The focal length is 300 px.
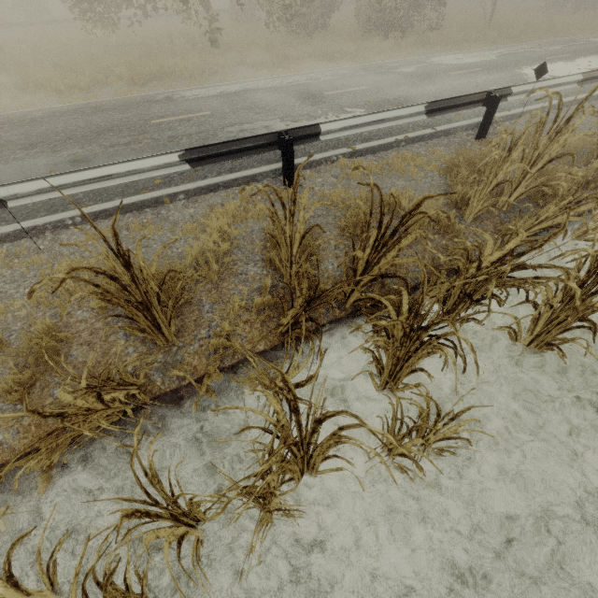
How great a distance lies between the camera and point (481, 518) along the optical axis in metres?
2.69

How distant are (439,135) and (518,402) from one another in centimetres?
643

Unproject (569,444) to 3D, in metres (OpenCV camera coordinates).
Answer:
(2.81, 1.51, 3.11)

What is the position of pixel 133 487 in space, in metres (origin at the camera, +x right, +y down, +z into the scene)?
(-1.57, 1.78, 2.83)

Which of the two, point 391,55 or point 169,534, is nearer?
point 169,534

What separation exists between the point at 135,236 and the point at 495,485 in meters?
5.61

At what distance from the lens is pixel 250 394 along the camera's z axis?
336 cm

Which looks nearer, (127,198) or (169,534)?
(169,534)

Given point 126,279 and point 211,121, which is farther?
point 211,121

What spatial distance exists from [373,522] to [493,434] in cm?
160

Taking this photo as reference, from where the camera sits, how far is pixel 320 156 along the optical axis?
6.33m

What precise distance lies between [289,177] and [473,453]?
4969 mm

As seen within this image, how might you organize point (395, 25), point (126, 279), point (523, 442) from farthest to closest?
1. point (395, 25)
2. point (523, 442)
3. point (126, 279)

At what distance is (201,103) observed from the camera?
28.6 ft

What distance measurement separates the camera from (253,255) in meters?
4.39

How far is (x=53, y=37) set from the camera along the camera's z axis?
1928 cm

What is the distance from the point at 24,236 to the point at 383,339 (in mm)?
5632

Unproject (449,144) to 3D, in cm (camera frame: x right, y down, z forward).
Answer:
(352, -361, 698)

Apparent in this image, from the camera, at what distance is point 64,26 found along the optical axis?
22.3m

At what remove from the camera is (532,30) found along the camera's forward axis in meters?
19.2

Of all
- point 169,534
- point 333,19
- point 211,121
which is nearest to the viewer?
point 169,534

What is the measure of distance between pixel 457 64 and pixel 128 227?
13.7m

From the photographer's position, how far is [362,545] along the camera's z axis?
2.57 metres
